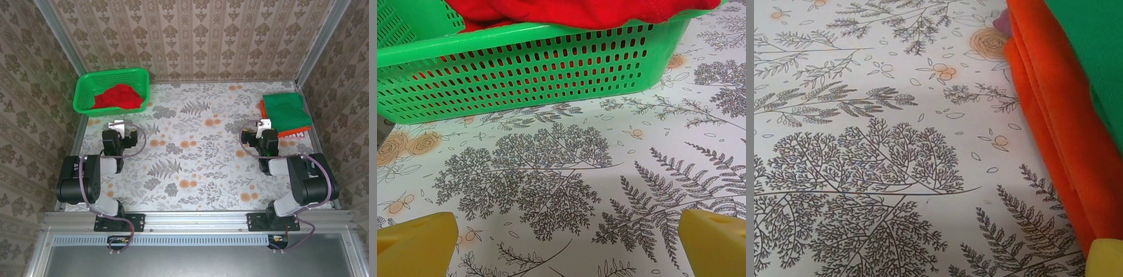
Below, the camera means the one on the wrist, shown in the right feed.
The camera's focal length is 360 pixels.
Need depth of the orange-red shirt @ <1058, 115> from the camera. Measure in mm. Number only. 162
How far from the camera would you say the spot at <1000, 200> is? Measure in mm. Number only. 187
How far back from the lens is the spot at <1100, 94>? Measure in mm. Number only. 127
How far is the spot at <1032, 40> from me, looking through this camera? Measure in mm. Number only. 184
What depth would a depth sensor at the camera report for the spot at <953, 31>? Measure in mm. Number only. 275
